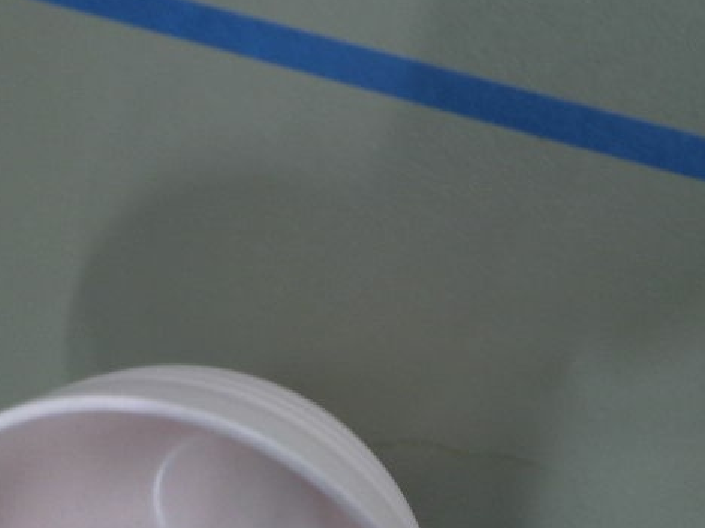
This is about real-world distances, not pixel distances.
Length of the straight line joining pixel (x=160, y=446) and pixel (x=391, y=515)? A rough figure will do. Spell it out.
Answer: Sixty-seven millimetres.
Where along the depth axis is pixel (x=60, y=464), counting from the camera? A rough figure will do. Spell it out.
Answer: One hundred seventy-one millimetres.
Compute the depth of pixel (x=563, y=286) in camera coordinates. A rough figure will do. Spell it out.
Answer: One hundred eighty-one millimetres.
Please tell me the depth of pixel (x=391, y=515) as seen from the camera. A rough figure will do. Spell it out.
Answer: One hundred fifty-seven millimetres.
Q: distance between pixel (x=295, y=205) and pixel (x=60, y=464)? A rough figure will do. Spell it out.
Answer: Eighty-seven millimetres.
